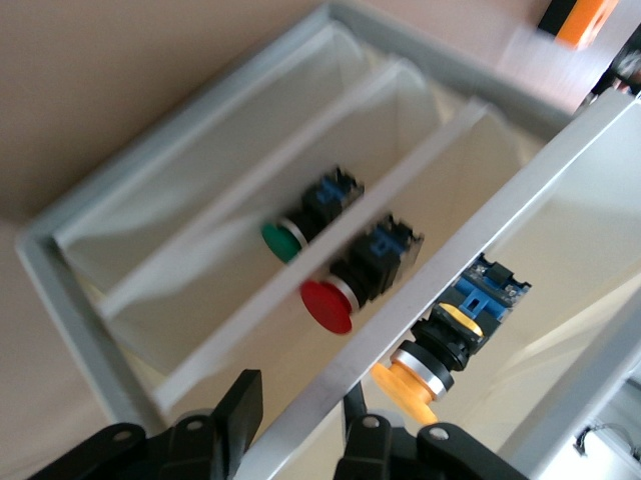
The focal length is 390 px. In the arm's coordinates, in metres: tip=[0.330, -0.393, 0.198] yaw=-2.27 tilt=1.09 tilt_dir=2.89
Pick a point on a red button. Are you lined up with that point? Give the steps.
Red button: pixel (325, 304)
Where the gripper would land if it went straight down: (95, 137)
Gap right in the image ≈ 0.043 m
Gap up in the image ≈ -0.033 m
Image right, in the arm's axes = (cos(yaw), sin(yaw)) = (cos(-2.27), sin(-2.27)) = (-0.644, -0.765)
Image up, in the arm's axes = (-sin(yaw), cos(yaw)) = (0.765, -0.644)
Move = gap right · image right + gap up · image up = 0.043 · (-0.644, -0.765) + (-0.033) · (0.765, -0.644) = (-0.053, -0.012) m
New position = tip + move = (0.330, -0.393) + (-0.053, -0.012) = (0.277, -0.405) m
Length of the move = √((-0.053)² + (-0.012)²) = 0.054 m
Lined up (within 0.02 m)? 0.054 ≥ 0.02, so no
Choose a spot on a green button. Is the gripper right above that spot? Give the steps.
Green button: pixel (280, 240)
Where the gripper would land if it went straight down: (95, 137)
Gap right in the image ≈ 0.059 m
Gap up in the image ≈ -0.060 m
Image right, in the arm's axes = (cos(yaw), sin(yaw)) = (cos(-2.27), sin(-2.27)) = (-0.644, -0.765)
Image up, in the arm's axes = (-sin(yaw), cos(yaw)) = (0.765, -0.644)
Move = gap right · image right + gap up · image up = 0.059 · (-0.644, -0.765) + (-0.060) · (0.765, -0.644) = (-0.084, -0.006) m
New position = tip + move = (0.330, -0.393) + (-0.084, -0.006) = (0.246, -0.399) m
Length of the move = √((-0.084)² + (-0.006)²) = 0.084 m
Lined up (within 0.02 m)? 0.084 ≥ 0.02, so no
